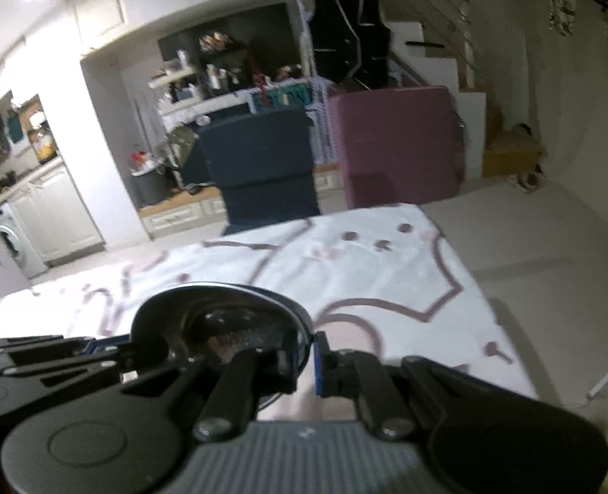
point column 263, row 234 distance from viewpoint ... 1.7 ft
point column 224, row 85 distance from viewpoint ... 5.6 ft
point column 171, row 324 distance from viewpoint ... 0.6 ft
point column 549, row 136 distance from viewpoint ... 6.0 ft
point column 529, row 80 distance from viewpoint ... 6.0 ft
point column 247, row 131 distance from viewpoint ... 3.2 ft
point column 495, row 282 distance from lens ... 4.2 ft
